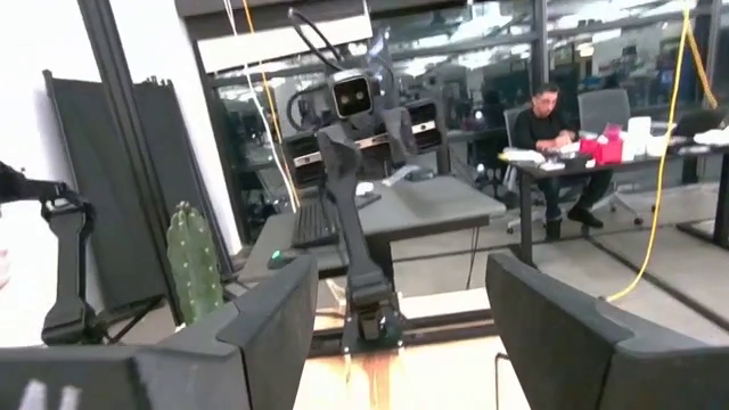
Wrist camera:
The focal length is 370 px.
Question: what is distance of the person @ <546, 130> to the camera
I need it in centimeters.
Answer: That's 333.8 cm.

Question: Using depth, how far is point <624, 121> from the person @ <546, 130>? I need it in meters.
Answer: Estimated: 0.778 m.

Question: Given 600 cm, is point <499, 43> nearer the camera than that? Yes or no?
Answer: Yes.

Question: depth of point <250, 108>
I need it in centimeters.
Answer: 390.8 cm from the camera.

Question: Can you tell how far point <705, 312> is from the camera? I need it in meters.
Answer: Looks like 2.136 m.

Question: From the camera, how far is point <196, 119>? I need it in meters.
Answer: 3.669 m or so.

